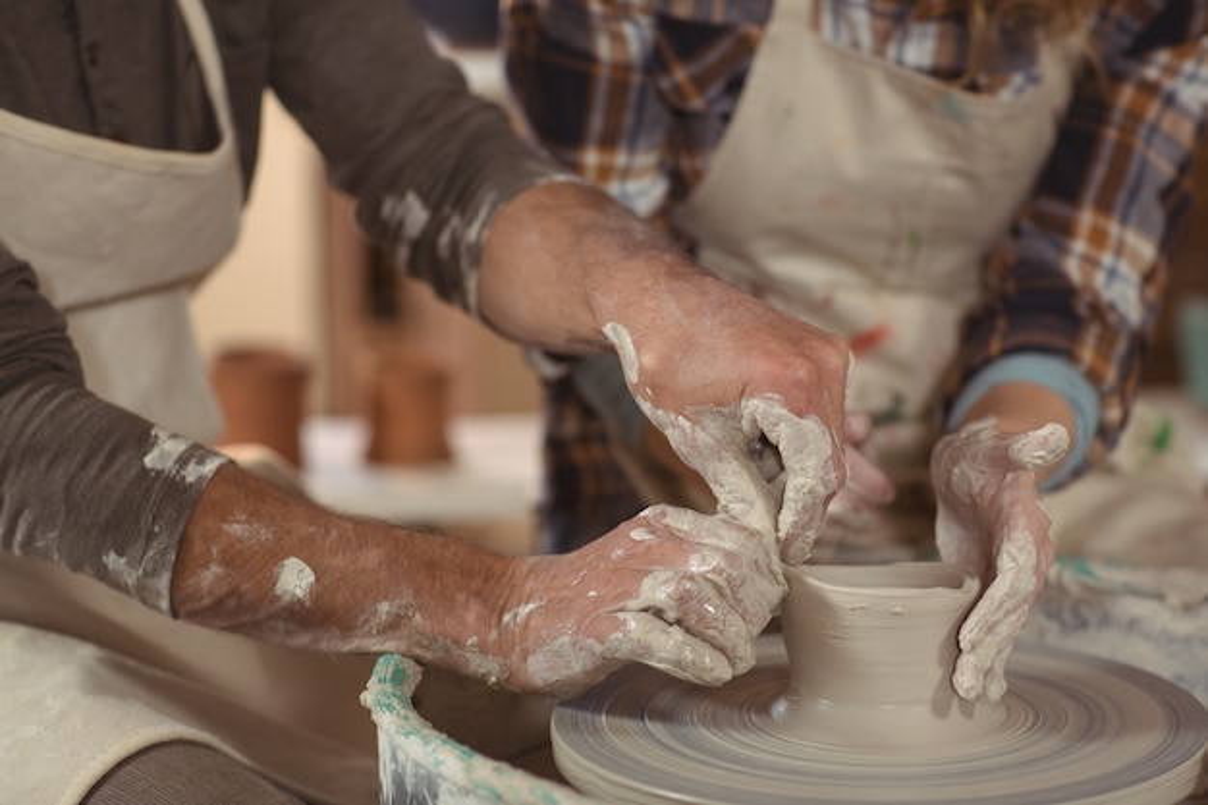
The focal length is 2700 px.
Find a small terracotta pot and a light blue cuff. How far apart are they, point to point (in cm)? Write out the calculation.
Small terracotta pot: at (261, 398), depth ≈ 221.5 cm
Light blue cuff: at (1048, 379), depth ≈ 149.7 cm
Offset across the image ≈ 52.7 cm
Depth offset = 221.5 - 149.7 = 71.8 cm
Distance = sqrt(offset across the image^2 + depth offset^2) = sqrt(52.7^2 + 71.8^2) = 89.1 cm
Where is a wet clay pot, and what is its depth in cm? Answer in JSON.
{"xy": [875, 655], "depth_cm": 117.9}
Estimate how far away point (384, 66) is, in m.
1.454
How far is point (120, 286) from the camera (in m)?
1.355
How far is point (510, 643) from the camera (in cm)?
115.4
